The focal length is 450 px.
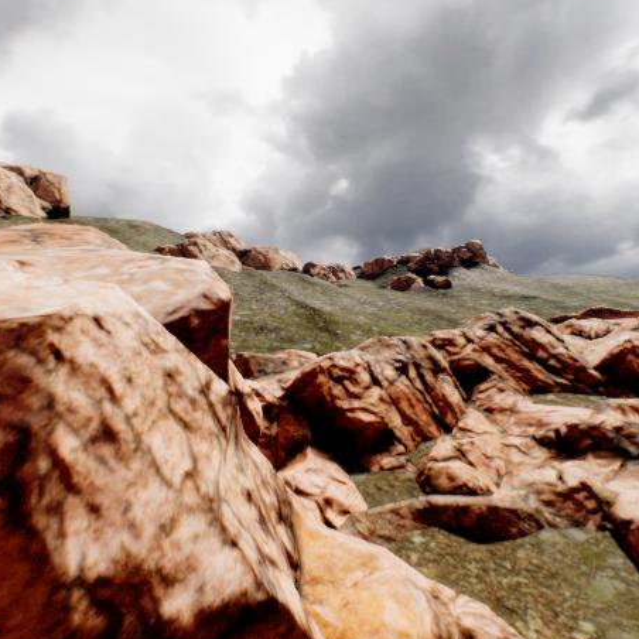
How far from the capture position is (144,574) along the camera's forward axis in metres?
7.19

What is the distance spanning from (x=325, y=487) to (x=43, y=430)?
22025mm

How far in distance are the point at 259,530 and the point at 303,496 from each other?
16.6 m

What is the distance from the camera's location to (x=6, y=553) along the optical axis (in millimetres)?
6263

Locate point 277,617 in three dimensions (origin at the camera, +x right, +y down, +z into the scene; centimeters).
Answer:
(-73, 519, 861)

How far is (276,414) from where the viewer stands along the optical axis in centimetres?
3197

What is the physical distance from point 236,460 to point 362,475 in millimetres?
19878

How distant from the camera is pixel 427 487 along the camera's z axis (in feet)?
91.9

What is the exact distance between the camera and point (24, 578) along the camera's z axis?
247 inches

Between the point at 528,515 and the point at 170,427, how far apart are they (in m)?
22.5

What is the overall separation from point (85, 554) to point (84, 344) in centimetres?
315

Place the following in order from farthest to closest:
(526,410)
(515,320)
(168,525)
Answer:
(515,320) → (526,410) → (168,525)

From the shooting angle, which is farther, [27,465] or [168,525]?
[168,525]

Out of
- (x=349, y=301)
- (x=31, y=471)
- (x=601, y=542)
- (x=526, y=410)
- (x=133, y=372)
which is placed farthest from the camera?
(x=349, y=301)

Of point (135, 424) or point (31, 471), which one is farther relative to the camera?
point (135, 424)

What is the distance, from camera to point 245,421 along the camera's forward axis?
58.5ft

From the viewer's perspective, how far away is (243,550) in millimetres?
8881

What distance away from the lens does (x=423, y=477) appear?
94.3 ft

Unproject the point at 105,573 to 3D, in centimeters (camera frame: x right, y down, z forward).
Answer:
(-297, 349, 676)

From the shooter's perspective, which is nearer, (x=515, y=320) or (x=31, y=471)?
(x=31, y=471)

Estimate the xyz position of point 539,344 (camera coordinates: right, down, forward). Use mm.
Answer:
(21809, 2321, 45047)

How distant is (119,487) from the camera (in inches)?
291

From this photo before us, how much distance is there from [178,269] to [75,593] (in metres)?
10.9
